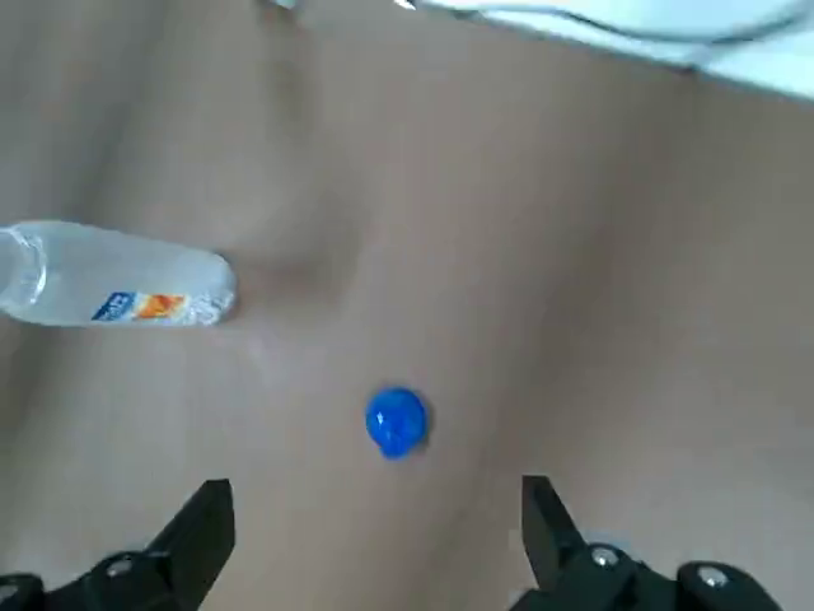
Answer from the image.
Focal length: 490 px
The planar move that aligns the end effector with the bottle near (69, 274) is 0.26 m to the left and 0.05 m up.
In this image, the depth of the bottle near (69, 274) is roughly 0.39 m.
